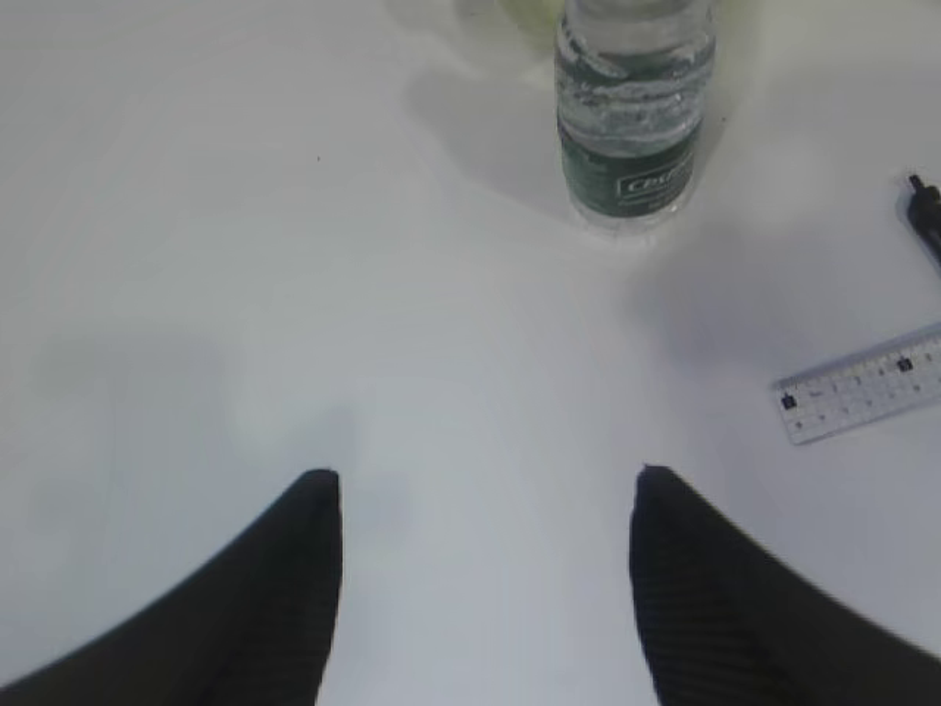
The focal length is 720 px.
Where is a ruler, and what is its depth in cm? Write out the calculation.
Pixel: (887, 381)
Opposite edges: (854, 354), (877, 419)
Size in the image = √((877 − 854)² + (419 − 354)²) = 69 px
True size ≈ 3.0 cm
Distance = focal length × true size / size in the image = 720 × 3.0 / 69 = 31.3 cm
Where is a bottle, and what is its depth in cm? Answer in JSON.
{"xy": [635, 59], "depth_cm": 24.4}
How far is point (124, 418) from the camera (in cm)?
39.2
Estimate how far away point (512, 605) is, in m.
0.327
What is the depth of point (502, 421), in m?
0.351
